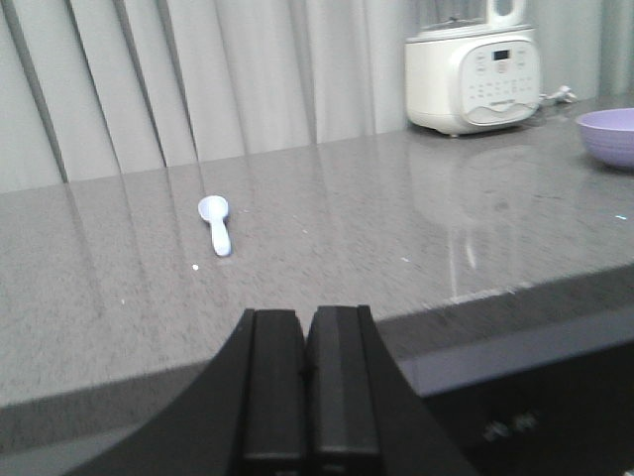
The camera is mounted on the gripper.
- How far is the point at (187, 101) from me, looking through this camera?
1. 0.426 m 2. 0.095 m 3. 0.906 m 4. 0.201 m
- 3
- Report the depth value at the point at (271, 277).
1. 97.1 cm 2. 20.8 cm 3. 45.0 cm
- 3
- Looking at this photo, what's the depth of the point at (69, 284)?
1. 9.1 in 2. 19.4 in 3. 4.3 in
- 2
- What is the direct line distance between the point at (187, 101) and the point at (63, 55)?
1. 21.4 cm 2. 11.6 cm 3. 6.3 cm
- 1
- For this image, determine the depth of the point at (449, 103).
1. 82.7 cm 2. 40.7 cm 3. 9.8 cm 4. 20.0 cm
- 1
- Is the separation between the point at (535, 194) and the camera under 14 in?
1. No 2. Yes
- 1
